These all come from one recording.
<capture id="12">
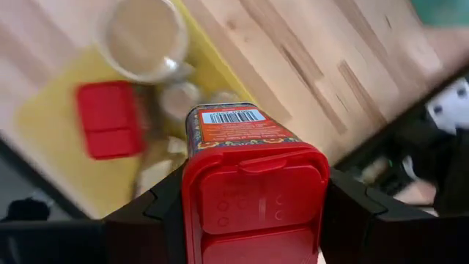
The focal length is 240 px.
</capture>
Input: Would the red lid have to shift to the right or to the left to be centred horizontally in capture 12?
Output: Right
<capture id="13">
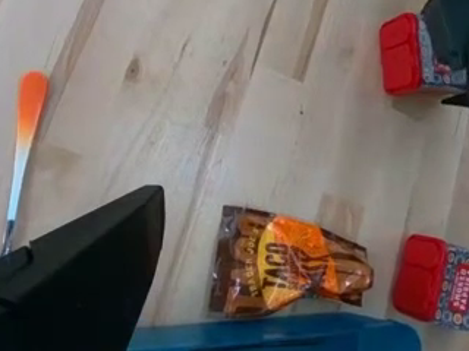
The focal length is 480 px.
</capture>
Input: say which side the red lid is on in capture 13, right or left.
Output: Right
